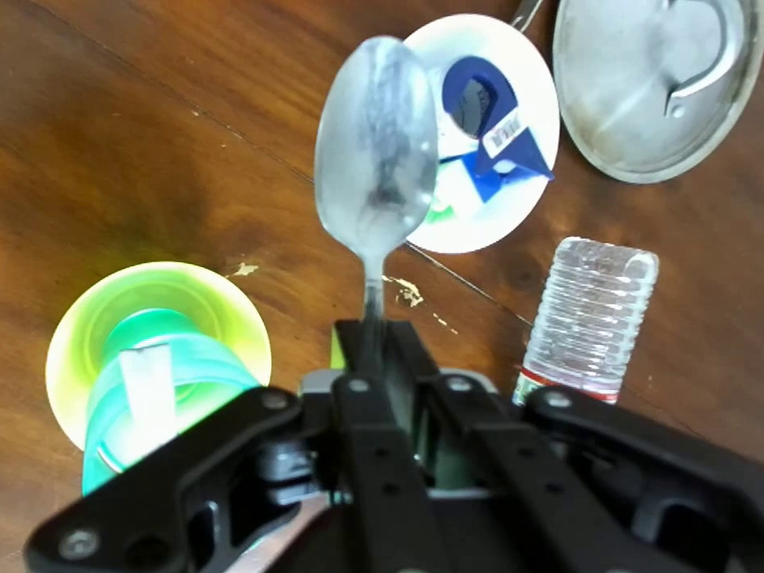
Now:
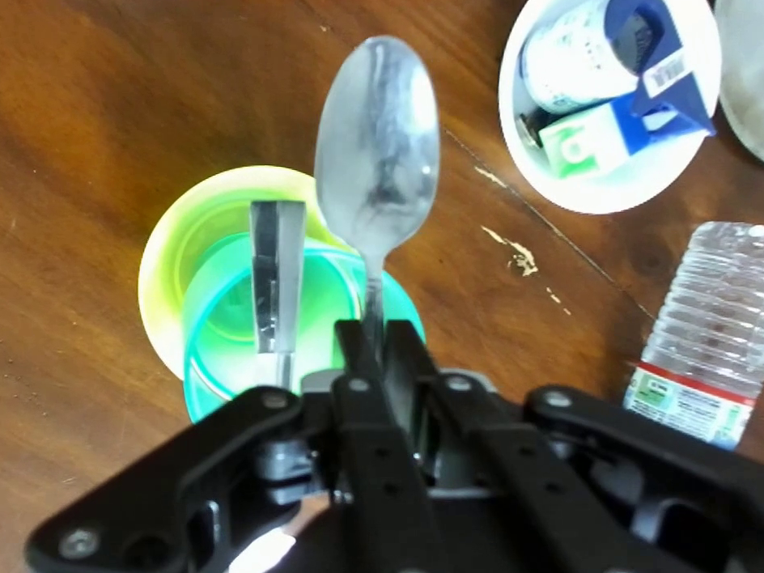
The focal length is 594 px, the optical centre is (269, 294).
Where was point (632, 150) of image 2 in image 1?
[485, 197]
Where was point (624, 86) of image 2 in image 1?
[468, 147]
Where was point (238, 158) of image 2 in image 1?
[131, 242]
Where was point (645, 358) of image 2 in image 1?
[526, 363]
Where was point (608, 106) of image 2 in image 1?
[459, 161]
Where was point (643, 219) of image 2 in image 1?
[512, 240]
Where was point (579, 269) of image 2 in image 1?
[461, 292]
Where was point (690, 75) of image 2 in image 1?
[526, 130]
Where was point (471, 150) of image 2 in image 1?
hidden
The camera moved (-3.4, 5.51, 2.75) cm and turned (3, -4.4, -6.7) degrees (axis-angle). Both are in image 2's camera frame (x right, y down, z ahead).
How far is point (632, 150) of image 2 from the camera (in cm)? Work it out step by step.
In image 1: (485, 197)
Lens distortion: small
With the camera's turn undone = (485, 197) rotated by (-3, 4.4, 6.7) degrees = (545, 255)
Parallax in y = 255 - 150 = 105 px
Pixels from centre = 255 - 294 = -39 px
Depth = (focal length * move down - pixels from centre * move ahead) / parallax = (594 * 5.51 - (-39) * 2.75) / 105 = (3272.94 - (-107.25)) / 105 = 3380.19 / 105 = 32.2 cm
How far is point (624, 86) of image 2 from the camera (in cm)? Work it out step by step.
In image 1: (468, 147)
Lens distortion: small
With the camera's turn undone = (468, 147) rotated by (-3, 4.4, 6.7) degrees = (532, 203)
Parallax in y = 203 - 86 = 117 px
Pixels from centre = 203 - 294 = -91 px
Depth = (focal length * move down - pixels from centre * move ahead) / parallax = (594 * 5.51 - (-91) * 2.75) / 117 = (3272.94 - (-250.25)) / 117 = 3523.19 / 117 = 30.1 cm
